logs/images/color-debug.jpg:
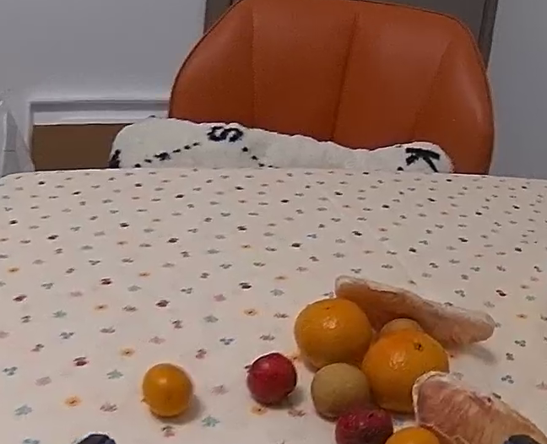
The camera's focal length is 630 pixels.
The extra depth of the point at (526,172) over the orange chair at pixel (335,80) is 74.2 cm.
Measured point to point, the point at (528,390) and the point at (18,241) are 35.2 cm apart.
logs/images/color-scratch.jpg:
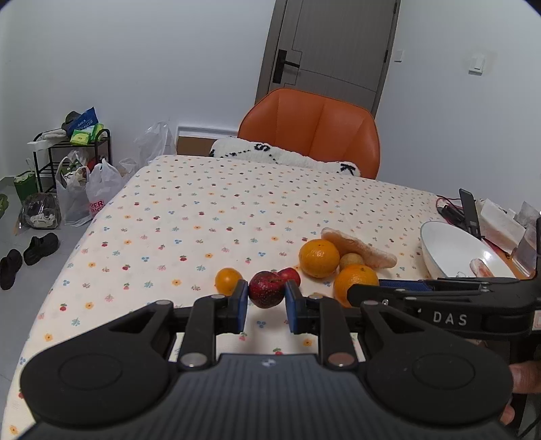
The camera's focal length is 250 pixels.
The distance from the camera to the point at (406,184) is 133.7 cm.
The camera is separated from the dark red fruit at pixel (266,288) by 14.7 cm.
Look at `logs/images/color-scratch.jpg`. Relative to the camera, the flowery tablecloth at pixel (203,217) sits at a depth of 29.8 cm.
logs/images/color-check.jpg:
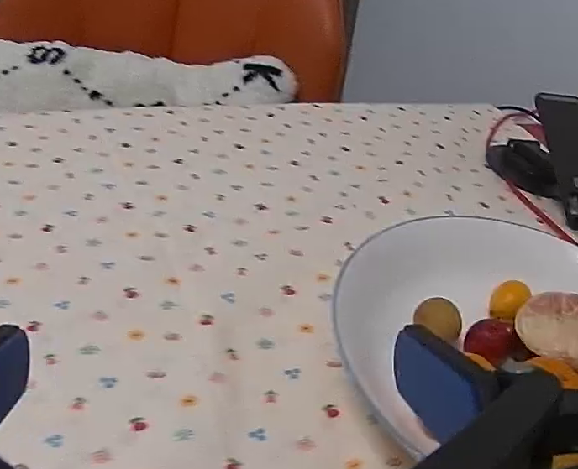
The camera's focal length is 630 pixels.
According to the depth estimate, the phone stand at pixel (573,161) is 47.6 cm from the camera.
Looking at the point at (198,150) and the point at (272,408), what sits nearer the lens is the point at (272,408).
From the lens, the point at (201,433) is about 26.2 cm away.
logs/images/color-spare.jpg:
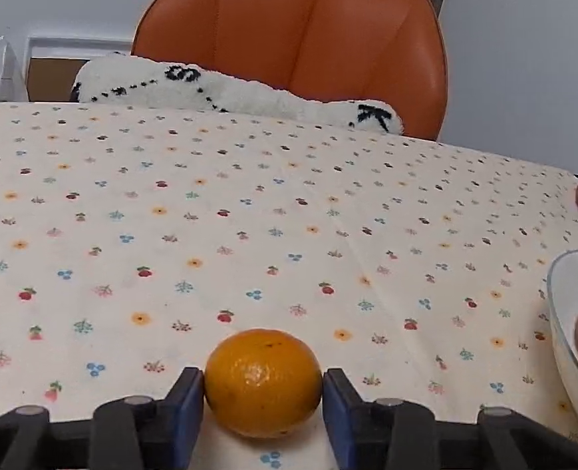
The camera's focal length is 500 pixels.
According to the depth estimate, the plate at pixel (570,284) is 24.9 cm from the camera.
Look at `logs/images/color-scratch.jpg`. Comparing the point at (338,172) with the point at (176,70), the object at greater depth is the point at (176,70).
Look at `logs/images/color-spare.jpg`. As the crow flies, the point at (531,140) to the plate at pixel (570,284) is 114.0 cm.
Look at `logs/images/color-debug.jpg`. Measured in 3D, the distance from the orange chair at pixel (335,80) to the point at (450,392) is 76.1 cm.
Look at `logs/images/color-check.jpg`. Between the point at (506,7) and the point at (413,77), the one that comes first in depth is the point at (506,7).
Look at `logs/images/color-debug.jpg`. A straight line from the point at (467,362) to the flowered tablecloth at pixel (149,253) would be 22.3 cm long.
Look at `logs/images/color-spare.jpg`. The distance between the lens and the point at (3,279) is 19.7 cm.
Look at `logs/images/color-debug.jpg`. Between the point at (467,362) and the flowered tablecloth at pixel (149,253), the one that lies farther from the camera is the flowered tablecloth at pixel (149,253).
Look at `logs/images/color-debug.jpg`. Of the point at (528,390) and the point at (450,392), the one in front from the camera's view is the point at (450,392).
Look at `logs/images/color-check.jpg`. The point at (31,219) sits 36.7 cm from the camera.
